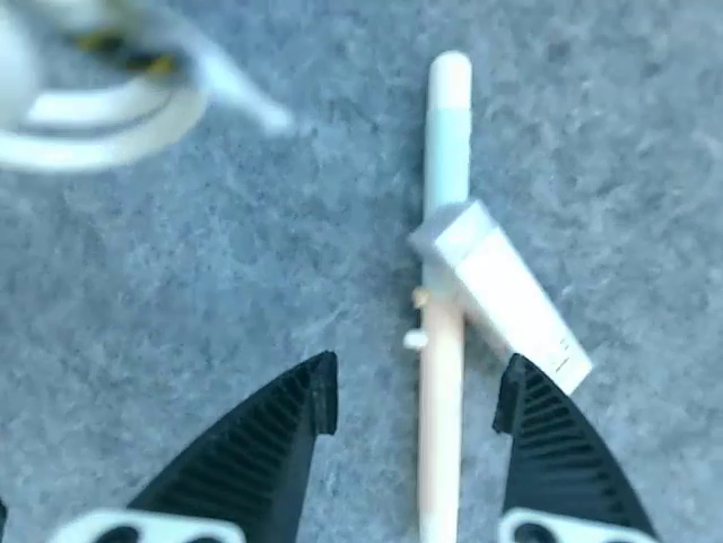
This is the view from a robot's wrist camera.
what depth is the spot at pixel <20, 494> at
Around 159 millimetres

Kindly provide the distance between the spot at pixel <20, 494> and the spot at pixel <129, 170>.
Around 108 millimetres

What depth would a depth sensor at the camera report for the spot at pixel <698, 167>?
Around 143 millimetres

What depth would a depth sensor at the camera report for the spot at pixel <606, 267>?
Around 146 millimetres

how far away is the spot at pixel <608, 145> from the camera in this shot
Around 142 millimetres

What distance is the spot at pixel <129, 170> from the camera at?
Around 146 millimetres

